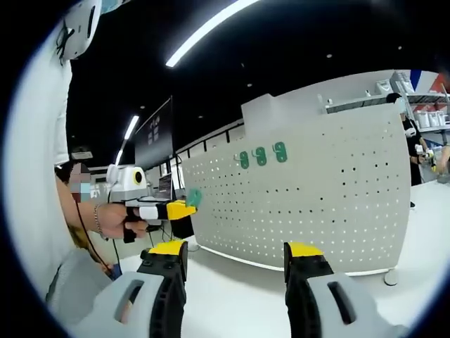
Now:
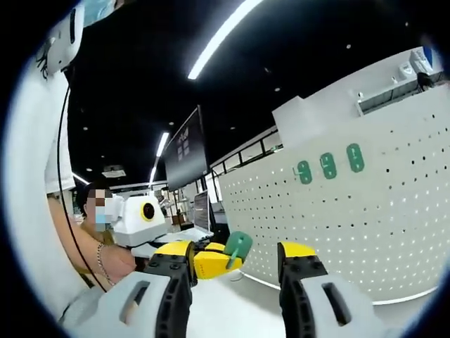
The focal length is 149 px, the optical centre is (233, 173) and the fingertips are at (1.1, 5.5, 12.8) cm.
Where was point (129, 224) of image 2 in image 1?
[125, 184]
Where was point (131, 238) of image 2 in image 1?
[126, 194]
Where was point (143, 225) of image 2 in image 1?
[134, 187]
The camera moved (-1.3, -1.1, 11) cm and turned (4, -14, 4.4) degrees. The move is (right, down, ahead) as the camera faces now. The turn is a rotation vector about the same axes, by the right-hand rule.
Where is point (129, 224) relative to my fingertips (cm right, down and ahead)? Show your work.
Same point in image 1: (125, 184)
Lens distortion: too large to triangulate
Depth by eye ≈ 14.5 cm
Right of the camera ≈ -13.1 cm
Down from the camera ≈ 6.4 cm
From the fingertips = (right, down, depth) - fingertips = (-13.1, 6.4, 14.5) - (1.1, 5.5, 12.8) = (-14.2, 0.9, 1.7) cm
Between the fingers? no
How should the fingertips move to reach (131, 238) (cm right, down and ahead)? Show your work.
Same point in image 1: (126, 194)
Lens distortion: too large to triangulate
Depth by eye ≈ 14.1 cm
Right of the camera ≈ -12.7 cm
Down from the camera ≈ 8.1 cm
From the fingertips = (right, down, depth) - fingertips = (-12.7, 8.1, 14.1) - (1.1, 5.5, 12.8) = (-13.8, 2.6, 1.3) cm
Between the fingers? no
